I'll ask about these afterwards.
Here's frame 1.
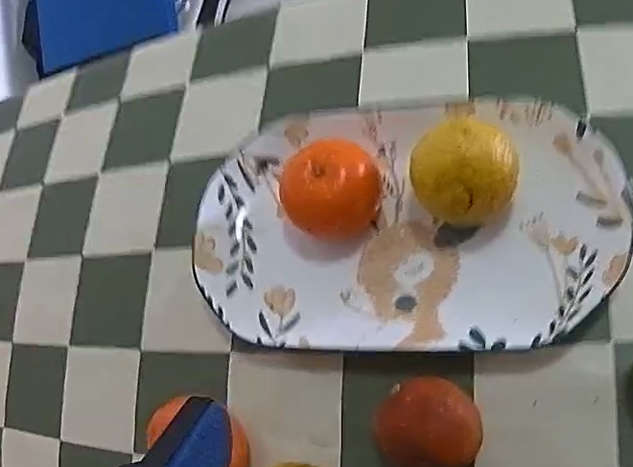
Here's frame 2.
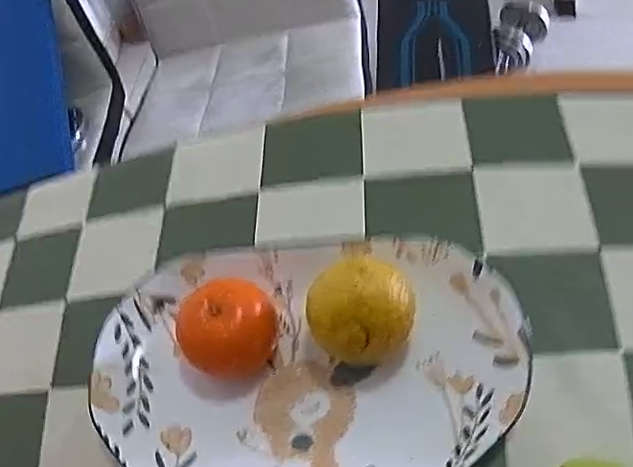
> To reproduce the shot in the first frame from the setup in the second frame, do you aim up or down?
down
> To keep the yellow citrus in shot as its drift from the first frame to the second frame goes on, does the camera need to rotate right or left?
left
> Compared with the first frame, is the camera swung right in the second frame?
yes
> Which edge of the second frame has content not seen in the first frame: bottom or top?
top
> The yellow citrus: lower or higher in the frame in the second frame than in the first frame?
lower
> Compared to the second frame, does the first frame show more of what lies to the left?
yes
